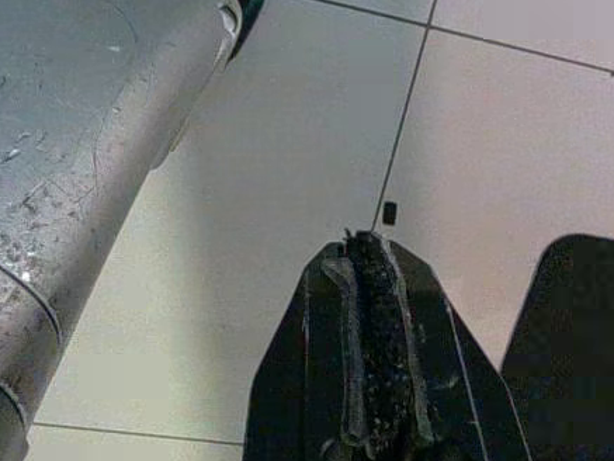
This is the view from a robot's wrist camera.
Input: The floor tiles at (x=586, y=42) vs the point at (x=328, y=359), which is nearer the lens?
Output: The point at (x=328, y=359).
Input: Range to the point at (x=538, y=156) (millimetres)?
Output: 667 millimetres.
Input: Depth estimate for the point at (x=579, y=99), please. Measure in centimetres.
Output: 64.9 centimetres.
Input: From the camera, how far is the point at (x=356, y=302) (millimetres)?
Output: 85 millimetres.
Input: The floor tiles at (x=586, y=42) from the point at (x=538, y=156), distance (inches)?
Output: 5.4 inches.
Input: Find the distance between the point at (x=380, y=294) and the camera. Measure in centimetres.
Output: 8.6 centimetres.
